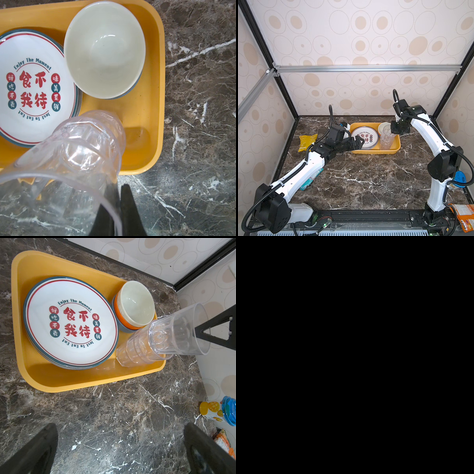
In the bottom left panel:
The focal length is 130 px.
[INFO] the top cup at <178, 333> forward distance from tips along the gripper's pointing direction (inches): 6.2
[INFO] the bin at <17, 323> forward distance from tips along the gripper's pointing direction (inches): 5.5
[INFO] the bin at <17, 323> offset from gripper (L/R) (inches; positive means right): -6.1
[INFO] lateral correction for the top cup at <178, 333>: right
